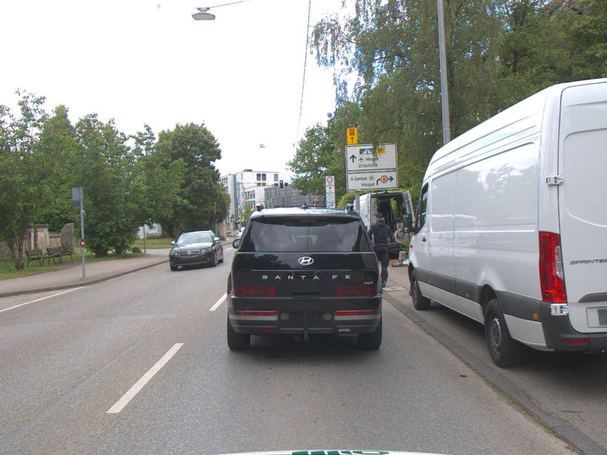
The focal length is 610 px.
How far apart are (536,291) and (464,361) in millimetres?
1750

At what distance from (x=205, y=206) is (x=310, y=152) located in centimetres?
1202

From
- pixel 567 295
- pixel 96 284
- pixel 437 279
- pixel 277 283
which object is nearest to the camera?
pixel 567 295

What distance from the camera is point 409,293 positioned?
520 inches

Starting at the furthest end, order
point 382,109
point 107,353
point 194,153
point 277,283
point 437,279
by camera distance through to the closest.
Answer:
point 194,153 > point 382,109 > point 437,279 > point 107,353 > point 277,283

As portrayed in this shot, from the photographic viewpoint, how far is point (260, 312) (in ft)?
22.1

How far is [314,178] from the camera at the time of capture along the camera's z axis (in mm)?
62928

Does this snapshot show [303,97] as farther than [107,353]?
Yes

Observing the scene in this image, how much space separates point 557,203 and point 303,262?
105 inches

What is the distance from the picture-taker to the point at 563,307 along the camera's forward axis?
503 cm

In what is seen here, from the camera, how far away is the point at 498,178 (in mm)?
6378

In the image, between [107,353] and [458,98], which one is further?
[458,98]

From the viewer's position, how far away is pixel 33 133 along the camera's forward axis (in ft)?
75.3

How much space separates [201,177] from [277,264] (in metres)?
53.9

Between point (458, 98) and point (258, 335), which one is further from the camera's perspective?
point (458, 98)

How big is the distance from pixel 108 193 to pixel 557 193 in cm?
3078

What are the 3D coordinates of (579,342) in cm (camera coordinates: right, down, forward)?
(225, 90, 498)

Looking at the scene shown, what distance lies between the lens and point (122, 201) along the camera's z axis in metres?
33.8

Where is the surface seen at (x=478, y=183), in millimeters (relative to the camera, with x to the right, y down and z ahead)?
(1997, -483, 6981)

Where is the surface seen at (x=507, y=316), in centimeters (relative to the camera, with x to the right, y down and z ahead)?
(206, 86, 617)

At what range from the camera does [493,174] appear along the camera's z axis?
6.53 metres

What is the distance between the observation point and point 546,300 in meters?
5.18

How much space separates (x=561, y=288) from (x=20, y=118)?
23.7 metres
